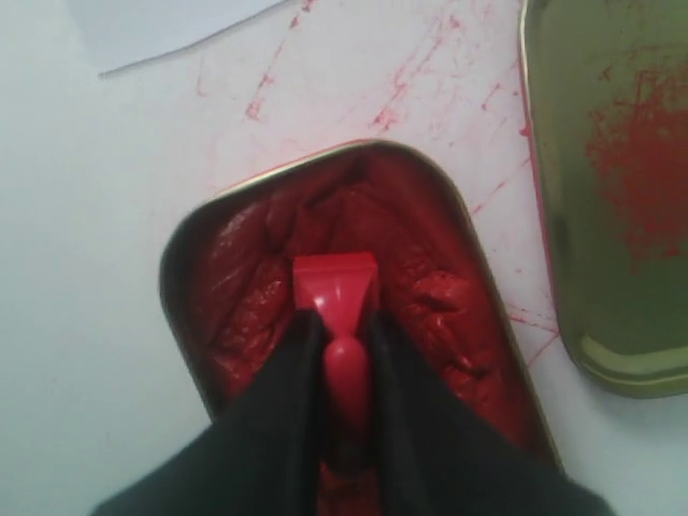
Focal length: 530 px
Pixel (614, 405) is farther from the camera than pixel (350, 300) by 5 centimetres.
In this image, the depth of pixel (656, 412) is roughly 17 centimetres.
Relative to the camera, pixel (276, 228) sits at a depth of 15 centimetres.
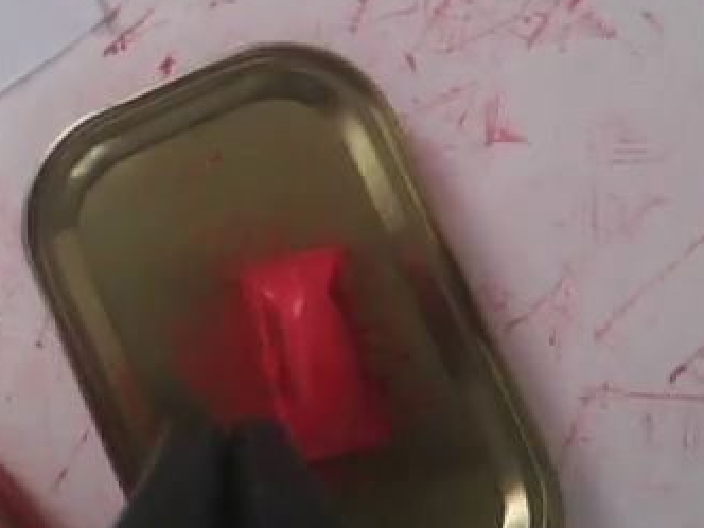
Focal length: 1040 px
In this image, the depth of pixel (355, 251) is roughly 23 centimetres.
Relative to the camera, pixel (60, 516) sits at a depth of 22 centimetres.
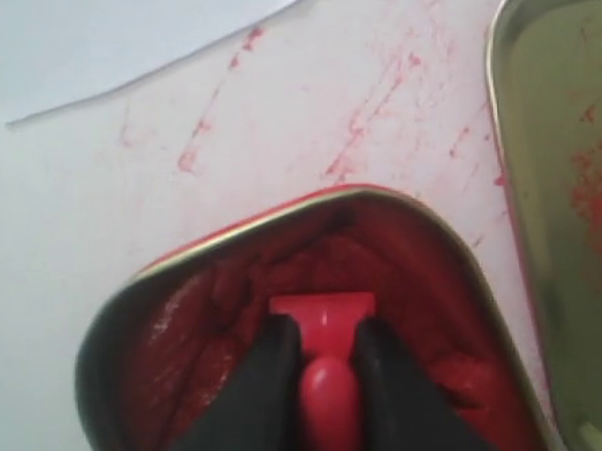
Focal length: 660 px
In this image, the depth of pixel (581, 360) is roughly 17 centimetres.
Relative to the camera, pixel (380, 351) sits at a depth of 11 centimetres.
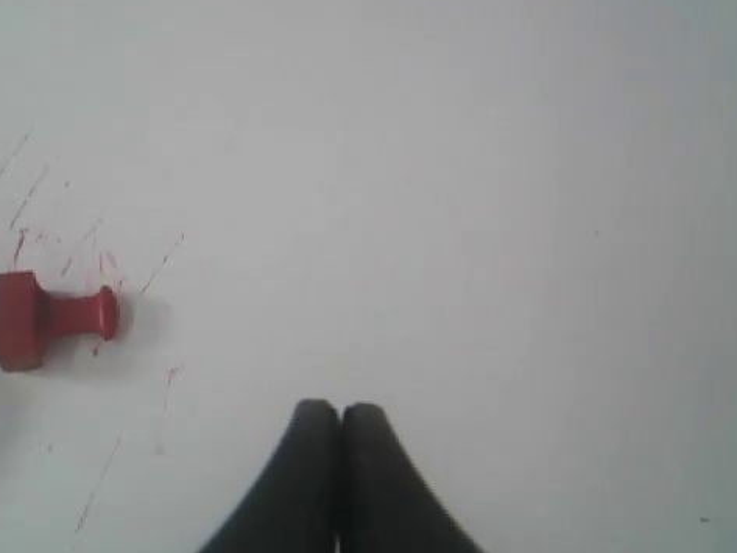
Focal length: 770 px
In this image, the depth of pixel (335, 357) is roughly 37 centimetres.
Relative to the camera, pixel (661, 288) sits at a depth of 39 centimetres.
